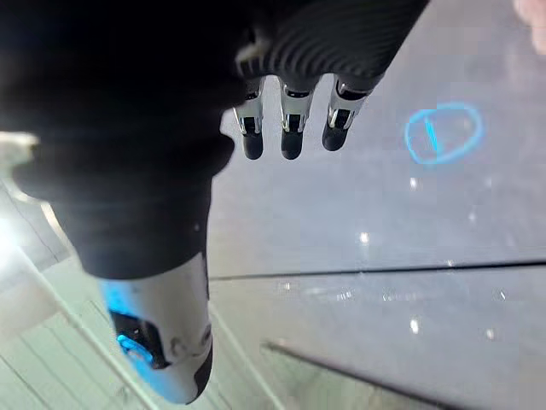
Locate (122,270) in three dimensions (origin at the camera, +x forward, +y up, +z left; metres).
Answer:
(0.060, -0.013, 0.034)

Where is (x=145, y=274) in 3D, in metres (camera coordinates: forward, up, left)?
(0.062, -0.015, 0.029)

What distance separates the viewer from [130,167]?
4.7 cm

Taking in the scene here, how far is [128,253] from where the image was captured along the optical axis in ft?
0.190

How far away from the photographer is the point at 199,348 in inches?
3.19

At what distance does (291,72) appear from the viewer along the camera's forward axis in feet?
0.226

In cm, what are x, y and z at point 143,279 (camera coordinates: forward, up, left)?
(6.2, -1.6, 3.0)

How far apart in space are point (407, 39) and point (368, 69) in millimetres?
149

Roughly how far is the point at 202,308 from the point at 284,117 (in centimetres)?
11.5

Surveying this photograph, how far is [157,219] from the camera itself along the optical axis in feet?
0.182

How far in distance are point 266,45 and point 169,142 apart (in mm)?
30

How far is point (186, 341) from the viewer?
0.076 meters

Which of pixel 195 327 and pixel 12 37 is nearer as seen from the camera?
pixel 12 37

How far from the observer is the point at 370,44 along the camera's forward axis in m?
0.065

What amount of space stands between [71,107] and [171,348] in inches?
2.56

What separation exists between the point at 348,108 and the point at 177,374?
139 mm

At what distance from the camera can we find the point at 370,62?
2.77 inches

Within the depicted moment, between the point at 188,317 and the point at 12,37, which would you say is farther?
the point at 188,317

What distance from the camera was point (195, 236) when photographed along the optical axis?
65 mm

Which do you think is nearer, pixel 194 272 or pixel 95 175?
pixel 95 175
